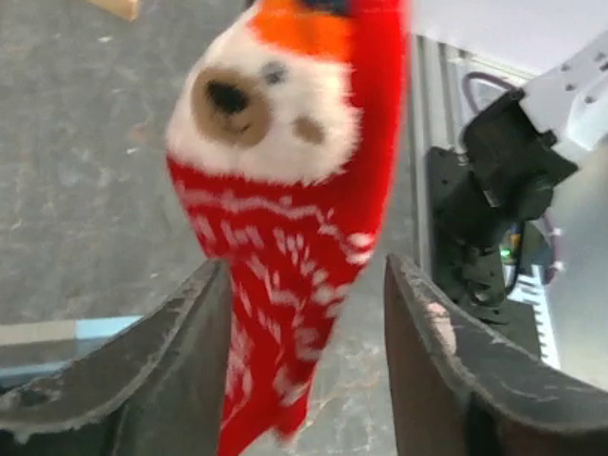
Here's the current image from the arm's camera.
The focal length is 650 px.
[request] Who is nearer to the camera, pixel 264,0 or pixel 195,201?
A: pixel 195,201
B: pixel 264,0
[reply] B
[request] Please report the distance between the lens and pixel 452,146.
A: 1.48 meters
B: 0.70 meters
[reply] B
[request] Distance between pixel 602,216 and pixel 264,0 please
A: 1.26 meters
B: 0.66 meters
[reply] B
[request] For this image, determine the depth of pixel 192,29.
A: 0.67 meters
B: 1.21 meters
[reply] A
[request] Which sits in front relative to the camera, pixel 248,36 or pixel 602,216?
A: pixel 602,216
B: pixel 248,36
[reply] B
